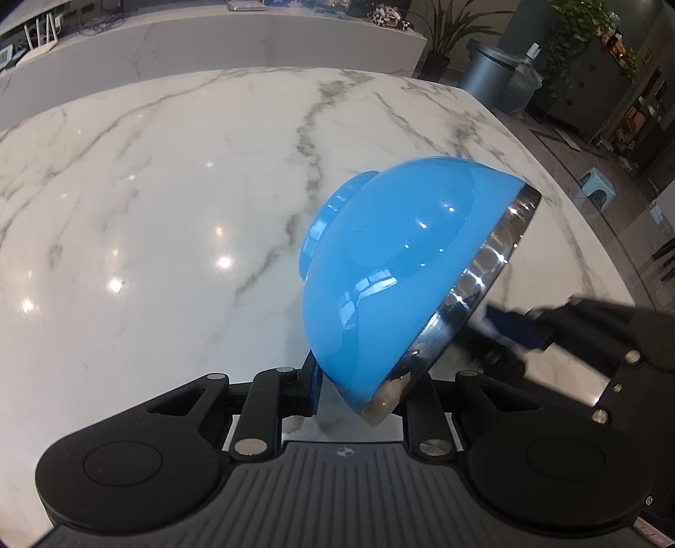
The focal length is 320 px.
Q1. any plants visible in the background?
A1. Yes, near the top right.

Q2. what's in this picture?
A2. A black gripper is holding a tilted blue bowl with a shiny metal rim over a white marble-patterned table, with plants and a bin in the background.

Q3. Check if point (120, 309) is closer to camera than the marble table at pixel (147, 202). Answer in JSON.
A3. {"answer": true}

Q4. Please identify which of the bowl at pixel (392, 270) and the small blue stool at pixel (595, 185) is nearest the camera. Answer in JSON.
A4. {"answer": "bowl"}

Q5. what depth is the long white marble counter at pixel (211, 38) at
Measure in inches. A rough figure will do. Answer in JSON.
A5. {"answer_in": 34}

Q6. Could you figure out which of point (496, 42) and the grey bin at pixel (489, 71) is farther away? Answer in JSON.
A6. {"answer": "point (496, 42)"}

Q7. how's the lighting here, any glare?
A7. It's well lit, with bright spots of light reflecting off the glossy surfaces.

